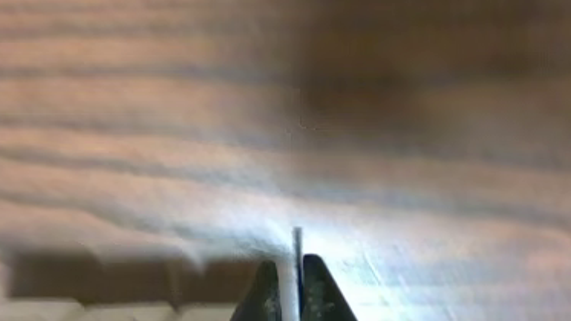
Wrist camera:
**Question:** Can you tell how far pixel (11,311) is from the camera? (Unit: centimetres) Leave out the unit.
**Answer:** 15.5

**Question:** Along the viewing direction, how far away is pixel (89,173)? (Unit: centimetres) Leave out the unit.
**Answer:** 15.2

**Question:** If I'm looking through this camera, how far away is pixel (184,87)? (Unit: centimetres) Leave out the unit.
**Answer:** 14.2

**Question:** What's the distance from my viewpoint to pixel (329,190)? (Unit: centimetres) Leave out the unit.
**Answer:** 14.1

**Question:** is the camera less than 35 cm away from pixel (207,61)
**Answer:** yes

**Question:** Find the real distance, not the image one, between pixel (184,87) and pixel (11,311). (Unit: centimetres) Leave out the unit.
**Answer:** 8.9

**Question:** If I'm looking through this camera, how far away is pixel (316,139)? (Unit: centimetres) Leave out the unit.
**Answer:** 13.9

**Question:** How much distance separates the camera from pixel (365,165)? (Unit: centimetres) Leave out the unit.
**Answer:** 13.9

